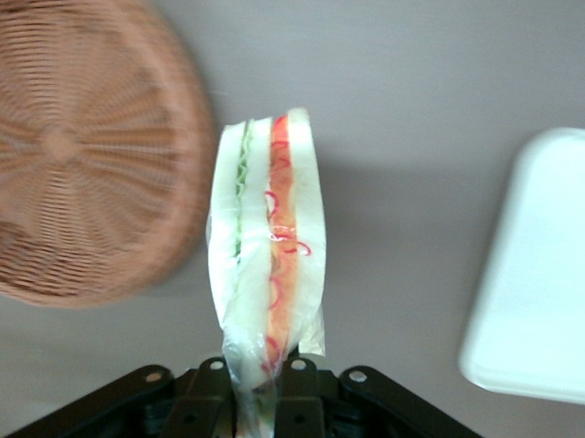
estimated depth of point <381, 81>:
296 millimetres
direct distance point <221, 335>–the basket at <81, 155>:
228 millimetres
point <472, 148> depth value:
307 millimetres
